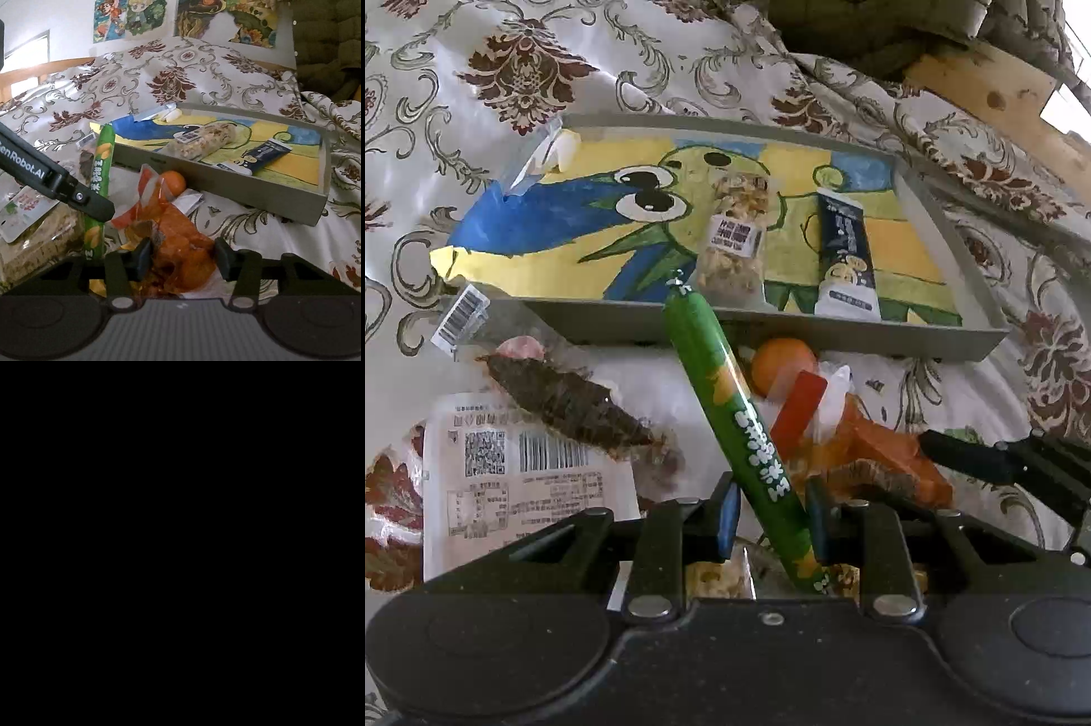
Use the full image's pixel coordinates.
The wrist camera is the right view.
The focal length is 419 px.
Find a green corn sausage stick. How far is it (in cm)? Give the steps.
Location: (738, 430)
Edges: (720, 445), (763, 425)
Apparent span = √((763 - 720)² + (445 - 425)²) = 47 px
Physical span ≈ 1.4 cm
Depth = focal length × physical span / apparent span = 419 × 1.4 / 47 = 12.5 cm
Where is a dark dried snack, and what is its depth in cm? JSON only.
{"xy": [567, 403], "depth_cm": 16.4}
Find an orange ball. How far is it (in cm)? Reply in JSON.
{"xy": [783, 364], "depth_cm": 20.9}
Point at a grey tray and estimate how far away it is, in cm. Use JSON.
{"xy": [768, 330], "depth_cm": 21.2}
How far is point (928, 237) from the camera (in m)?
0.336
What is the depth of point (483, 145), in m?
0.265
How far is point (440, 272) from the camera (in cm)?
15.8
